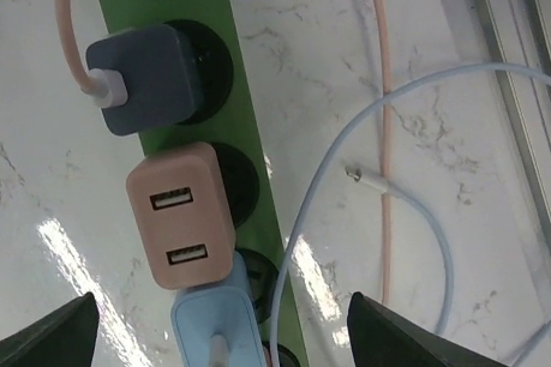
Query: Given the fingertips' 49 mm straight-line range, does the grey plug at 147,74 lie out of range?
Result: yep
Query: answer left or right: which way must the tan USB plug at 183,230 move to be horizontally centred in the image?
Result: right
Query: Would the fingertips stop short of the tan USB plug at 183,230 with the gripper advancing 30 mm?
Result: nope
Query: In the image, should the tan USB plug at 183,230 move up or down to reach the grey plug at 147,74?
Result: up
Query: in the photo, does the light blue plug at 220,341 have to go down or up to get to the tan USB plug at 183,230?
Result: up
